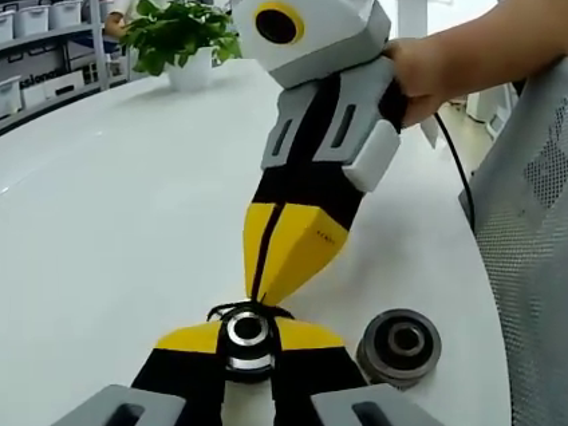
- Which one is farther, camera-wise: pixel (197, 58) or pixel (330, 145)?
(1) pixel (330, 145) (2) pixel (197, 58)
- (2)
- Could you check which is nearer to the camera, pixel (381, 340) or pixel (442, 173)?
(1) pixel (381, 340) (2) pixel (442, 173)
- (1)
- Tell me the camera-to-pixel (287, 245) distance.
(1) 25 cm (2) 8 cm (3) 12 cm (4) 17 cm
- (3)
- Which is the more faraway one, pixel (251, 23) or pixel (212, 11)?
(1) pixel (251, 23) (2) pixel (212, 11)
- (2)
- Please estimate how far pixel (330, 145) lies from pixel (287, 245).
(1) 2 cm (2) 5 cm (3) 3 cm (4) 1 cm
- (2)
